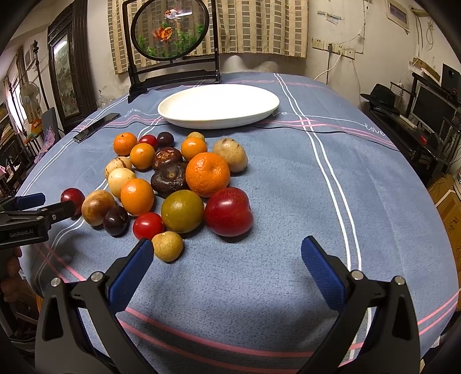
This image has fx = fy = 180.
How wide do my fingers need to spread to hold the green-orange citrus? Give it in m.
0.037 meters
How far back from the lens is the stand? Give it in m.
0.457 meters
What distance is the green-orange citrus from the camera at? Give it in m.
0.138 meters
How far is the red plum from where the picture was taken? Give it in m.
0.134 meters
